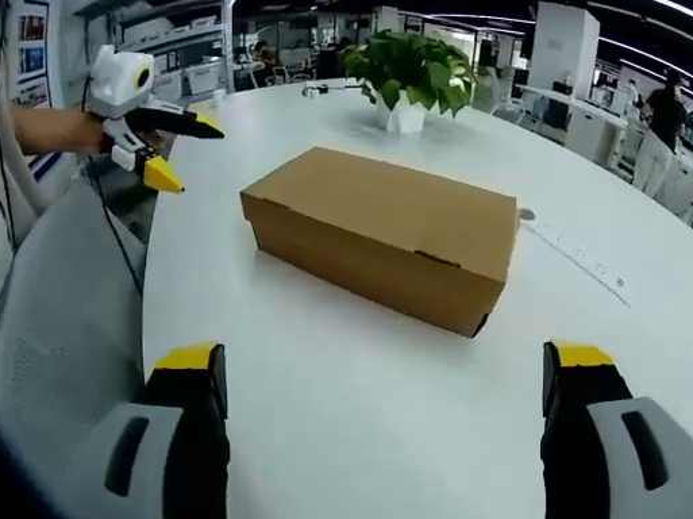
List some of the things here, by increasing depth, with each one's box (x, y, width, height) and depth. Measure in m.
- brown cardboard box: [240, 147, 279, 191]; 0.237 m
- green potted plant: [344, 31, 130, 101]; 0.636 m
- metal shelf: [120, 24, 104, 29]; 1.544 m
- white cabinet: [565, 103, 56, 63]; 2.283 m
- gray chair: [272, 66, 18, 19]; 4.887 m

